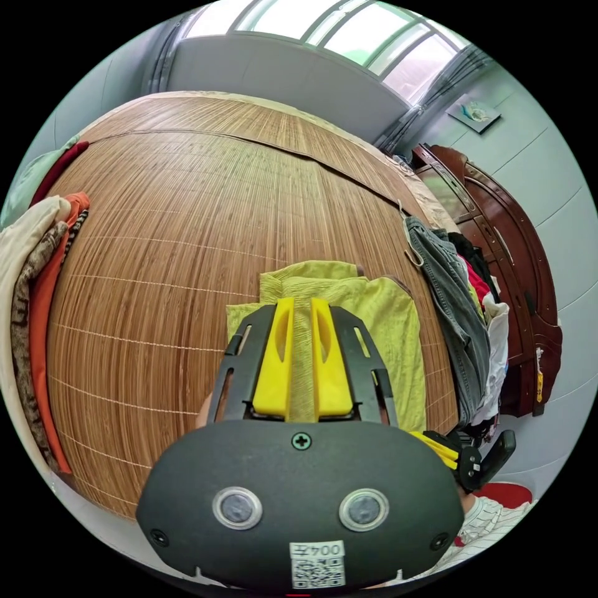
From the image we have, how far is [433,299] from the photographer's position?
48.2 cm

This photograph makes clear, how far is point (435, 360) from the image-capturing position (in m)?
0.385

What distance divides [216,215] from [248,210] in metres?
0.061

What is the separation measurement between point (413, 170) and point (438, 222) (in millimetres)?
906

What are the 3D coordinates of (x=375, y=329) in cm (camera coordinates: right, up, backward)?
(11.9, -4.0, -26.7)

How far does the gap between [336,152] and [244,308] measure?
825 mm

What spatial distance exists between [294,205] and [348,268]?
0.603ft

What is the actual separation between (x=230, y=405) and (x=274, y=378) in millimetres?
22

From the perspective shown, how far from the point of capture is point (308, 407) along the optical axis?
0.668 ft

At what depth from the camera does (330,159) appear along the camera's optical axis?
21.17 inches

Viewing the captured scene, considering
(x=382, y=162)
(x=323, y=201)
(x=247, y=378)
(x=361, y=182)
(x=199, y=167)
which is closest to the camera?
(x=247, y=378)

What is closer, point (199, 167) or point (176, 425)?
point (176, 425)

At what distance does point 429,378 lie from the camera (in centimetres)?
35.0

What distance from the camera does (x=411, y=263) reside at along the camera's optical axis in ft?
1.638

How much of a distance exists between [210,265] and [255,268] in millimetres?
66

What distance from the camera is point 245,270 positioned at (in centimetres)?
24.8

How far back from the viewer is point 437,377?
1.207 feet

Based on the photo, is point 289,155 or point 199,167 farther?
point 289,155

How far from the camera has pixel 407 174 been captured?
3.818ft

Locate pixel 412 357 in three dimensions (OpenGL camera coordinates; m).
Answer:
(0.223, -0.107, -0.304)

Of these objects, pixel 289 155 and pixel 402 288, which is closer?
pixel 402 288

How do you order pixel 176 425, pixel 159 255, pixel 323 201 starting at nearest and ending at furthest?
pixel 176 425 → pixel 159 255 → pixel 323 201

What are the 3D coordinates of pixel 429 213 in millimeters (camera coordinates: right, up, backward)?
(890, 634, -931)
